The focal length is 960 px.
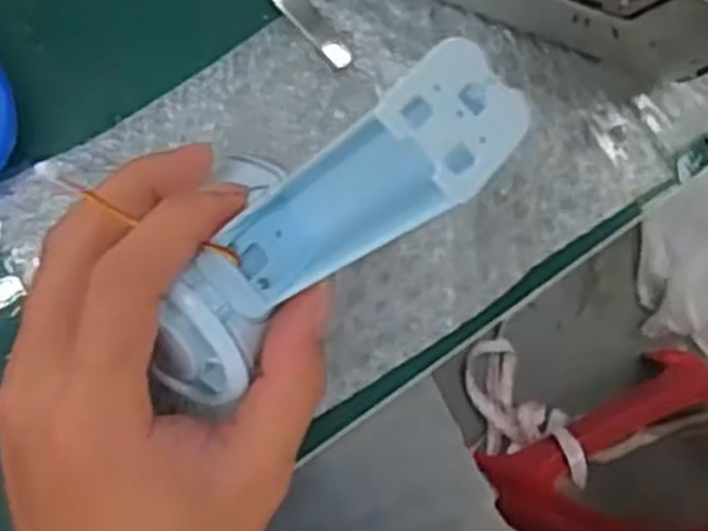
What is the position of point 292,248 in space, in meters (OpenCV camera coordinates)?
(-0.018, -0.005, 0.275)

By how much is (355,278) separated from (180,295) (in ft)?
0.301

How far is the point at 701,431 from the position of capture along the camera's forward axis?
1189 millimetres

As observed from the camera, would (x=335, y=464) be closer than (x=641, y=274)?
Yes

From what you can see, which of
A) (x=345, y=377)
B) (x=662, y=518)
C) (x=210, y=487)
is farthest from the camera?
(x=662, y=518)

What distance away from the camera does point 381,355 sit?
335mm

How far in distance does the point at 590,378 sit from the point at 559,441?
0.587ft

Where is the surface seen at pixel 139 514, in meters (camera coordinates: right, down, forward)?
(-0.056, 0.065, 0.250)

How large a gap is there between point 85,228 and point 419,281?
5.00 inches

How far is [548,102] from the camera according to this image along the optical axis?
1.160 feet

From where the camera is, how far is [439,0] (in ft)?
1.121

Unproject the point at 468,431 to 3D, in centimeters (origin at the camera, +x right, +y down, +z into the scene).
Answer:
(12.4, 18.2, 109.7)

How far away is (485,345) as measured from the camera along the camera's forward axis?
109.9cm

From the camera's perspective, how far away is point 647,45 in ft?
1.095

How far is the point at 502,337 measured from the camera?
3.638 ft

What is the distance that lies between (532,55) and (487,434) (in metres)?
0.790

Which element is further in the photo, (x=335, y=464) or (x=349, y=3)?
(x=335, y=464)

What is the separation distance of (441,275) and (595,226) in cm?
6.2

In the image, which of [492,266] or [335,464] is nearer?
[492,266]

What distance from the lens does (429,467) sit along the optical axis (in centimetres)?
51.1

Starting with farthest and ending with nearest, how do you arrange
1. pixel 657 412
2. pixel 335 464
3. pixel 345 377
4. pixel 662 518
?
pixel 662 518, pixel 657 412, pixel 335 464, pixel 345 377

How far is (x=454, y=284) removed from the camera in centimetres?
33.7

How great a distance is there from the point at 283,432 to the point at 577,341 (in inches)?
36.06
